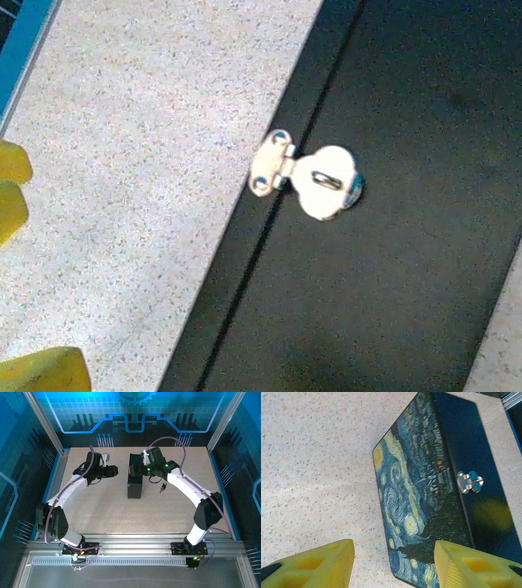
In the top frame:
<question>Give the up/down error between the gripper's forward axis and the silver hasp at 307,178, measured in the wrist camera view. Answer in millimeters. Digits only. Positive means up.</question>
<answer>15</answer>
<question>Ignoring left-right and up-down, how far ahead of the fingers along the gripper's axis is the silver hasp at 307,178, in millimeters? Digits only.</question>
<answer>64</answer>
